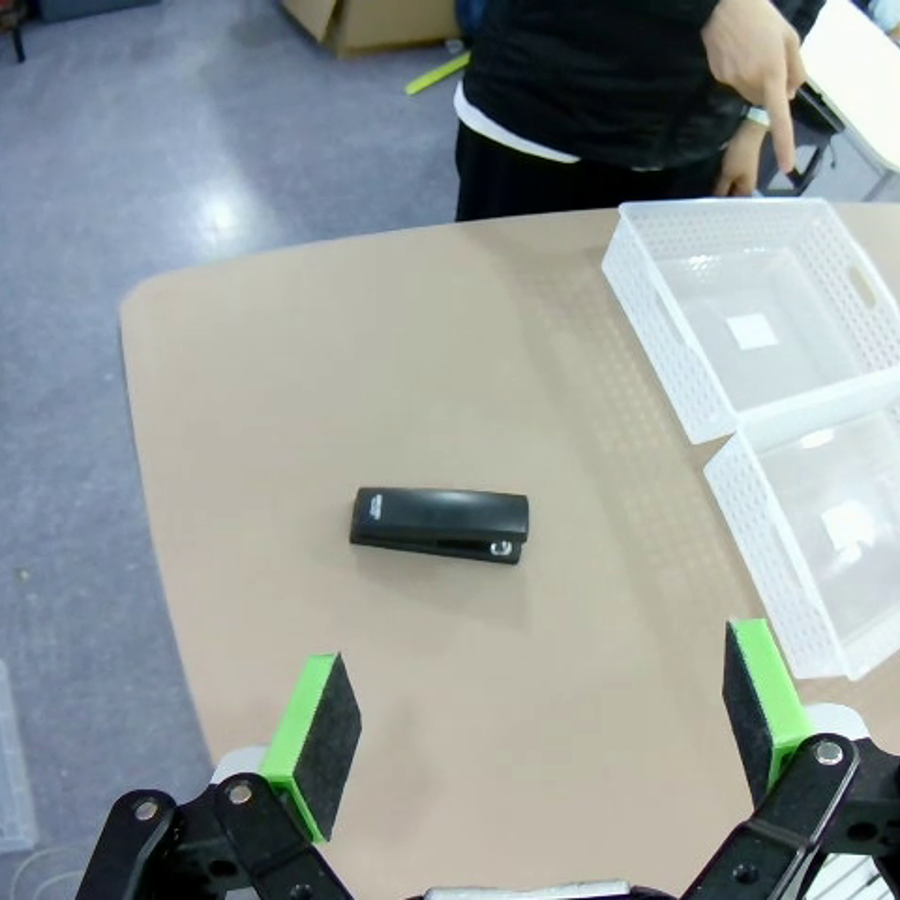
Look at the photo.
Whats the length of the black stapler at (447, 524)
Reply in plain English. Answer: 11.3 cm end to end.
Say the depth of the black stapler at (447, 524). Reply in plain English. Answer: The depth is 42.7 cm.
